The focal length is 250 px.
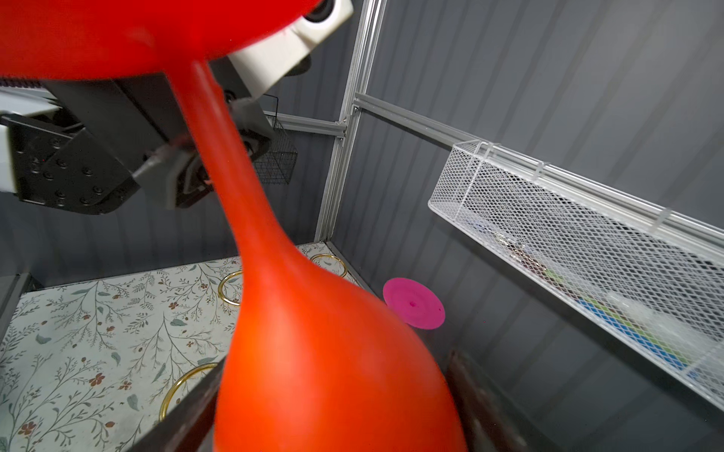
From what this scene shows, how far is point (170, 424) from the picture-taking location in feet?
0.206

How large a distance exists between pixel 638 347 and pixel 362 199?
2.063 ft

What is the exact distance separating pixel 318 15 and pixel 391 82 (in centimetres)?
59.1

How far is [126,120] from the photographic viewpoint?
11.3 centimetres

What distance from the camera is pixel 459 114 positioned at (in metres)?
0.526

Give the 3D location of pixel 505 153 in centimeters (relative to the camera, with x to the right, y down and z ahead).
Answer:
(27.4, -10.9, 44.2)

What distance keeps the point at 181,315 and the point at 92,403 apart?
17.8cm

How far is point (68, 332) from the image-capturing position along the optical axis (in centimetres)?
46.9

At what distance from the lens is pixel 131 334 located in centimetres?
49.3

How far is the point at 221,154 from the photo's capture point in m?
0.061

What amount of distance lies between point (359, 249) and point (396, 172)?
28.2cm

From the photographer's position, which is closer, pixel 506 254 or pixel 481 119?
pixel 506 254

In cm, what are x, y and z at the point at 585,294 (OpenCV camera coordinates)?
(29.2, 8.6, 31.1)

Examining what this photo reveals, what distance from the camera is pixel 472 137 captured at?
1.613 ft

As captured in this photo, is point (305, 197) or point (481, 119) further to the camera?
point (305, 197)

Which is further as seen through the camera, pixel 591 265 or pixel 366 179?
pixel 366 179

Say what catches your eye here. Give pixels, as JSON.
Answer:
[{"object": "pink glass", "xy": [413, 303]}, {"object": "bowl", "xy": [313, 352]}]

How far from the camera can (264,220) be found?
6.5 cm
